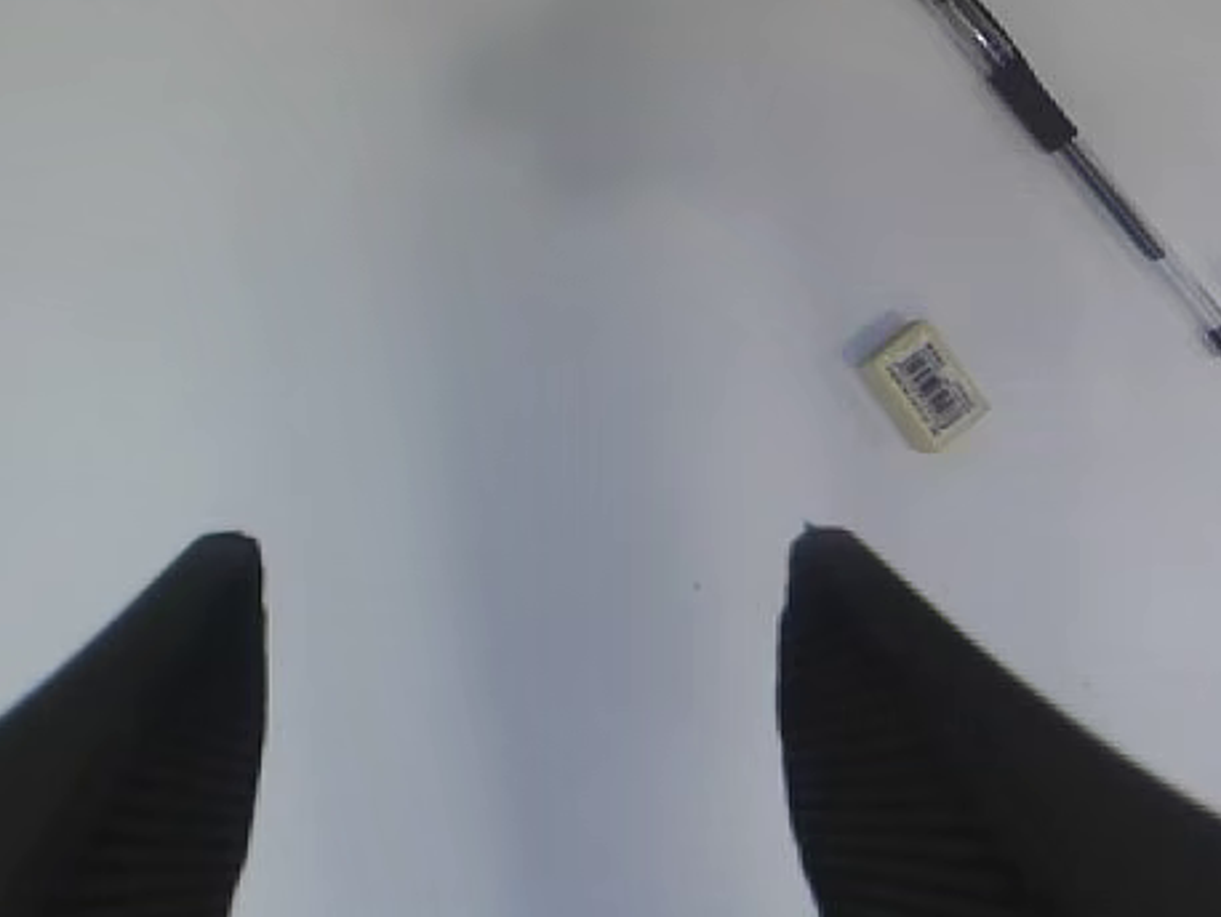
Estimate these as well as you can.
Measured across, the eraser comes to 3.3 cm.
